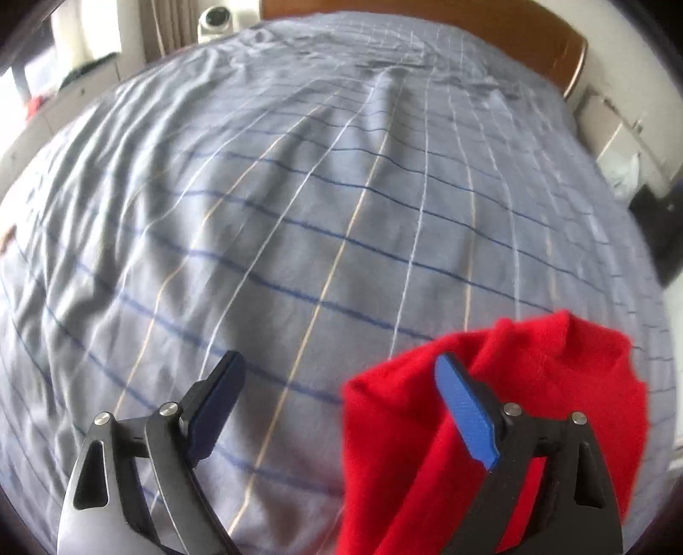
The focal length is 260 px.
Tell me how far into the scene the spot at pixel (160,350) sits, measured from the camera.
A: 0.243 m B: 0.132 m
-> B: 0.132 m
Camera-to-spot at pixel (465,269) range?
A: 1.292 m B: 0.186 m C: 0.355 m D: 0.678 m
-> B: 0.186 m
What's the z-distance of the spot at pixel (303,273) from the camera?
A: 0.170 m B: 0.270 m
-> A: 0.170 m
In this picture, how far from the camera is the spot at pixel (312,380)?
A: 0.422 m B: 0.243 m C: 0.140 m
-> C: 0.140 m
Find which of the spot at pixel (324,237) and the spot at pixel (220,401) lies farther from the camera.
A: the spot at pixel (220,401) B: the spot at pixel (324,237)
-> B: the spot at pixel (324,237)
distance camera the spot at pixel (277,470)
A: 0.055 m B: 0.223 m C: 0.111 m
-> C: 0.111 m
